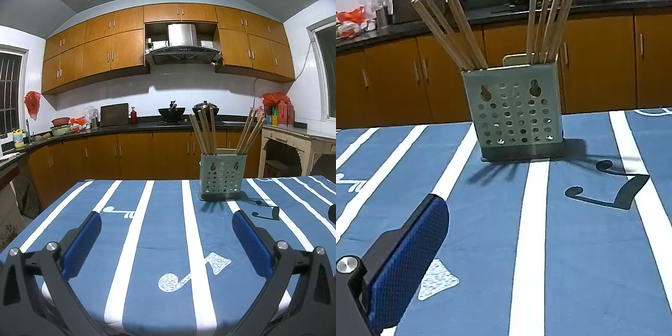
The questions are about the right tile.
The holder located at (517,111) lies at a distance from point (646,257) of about 26.0 cm.
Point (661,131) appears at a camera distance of 47.1 cm.
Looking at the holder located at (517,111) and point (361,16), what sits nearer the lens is the holder located at (517,111).
